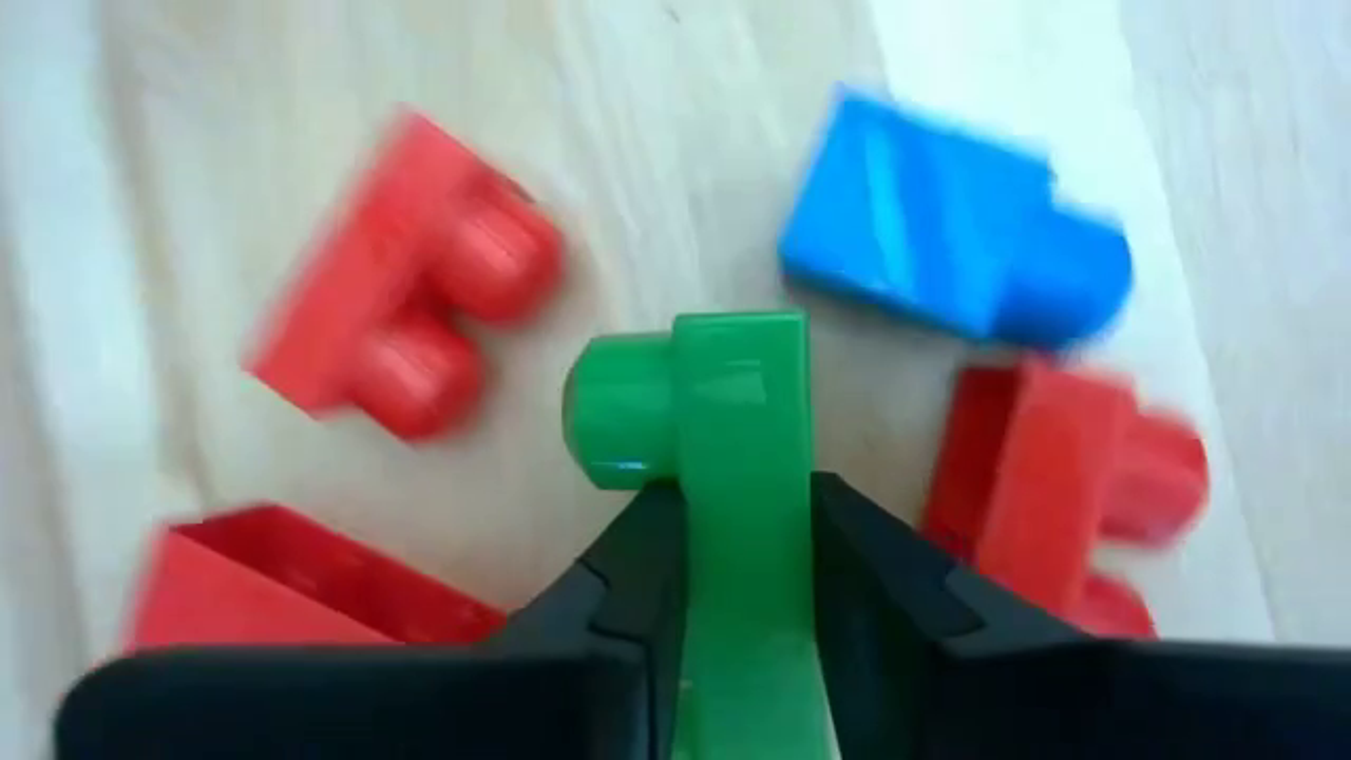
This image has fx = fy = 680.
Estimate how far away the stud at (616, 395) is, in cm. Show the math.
Real span ~ 2.4 cm
Opposite edges: (615, 335), (620, 487)
Span in the image = sqrt((620 - 615)**2 + (487 - 335)**2) = 152 px
Depth = focal length * real span / span in the image = 680 * 2.4 / 152 = 10.7 cm
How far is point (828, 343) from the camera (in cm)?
14.8
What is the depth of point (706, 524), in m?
0.10
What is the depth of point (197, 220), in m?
0.17
